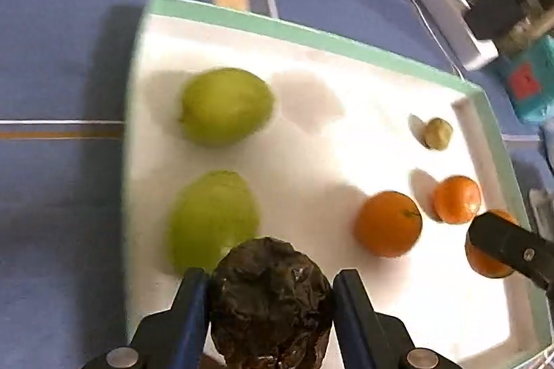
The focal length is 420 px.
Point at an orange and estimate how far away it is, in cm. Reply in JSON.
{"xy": [389, 220], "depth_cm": 21.3}
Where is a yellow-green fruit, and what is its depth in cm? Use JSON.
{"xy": [224, 104], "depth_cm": 19.2}
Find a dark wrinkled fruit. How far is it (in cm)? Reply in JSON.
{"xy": [272, 306], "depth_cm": 10.9}
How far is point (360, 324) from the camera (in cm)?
9.0
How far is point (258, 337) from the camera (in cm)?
10.8
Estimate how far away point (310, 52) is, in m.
0.27
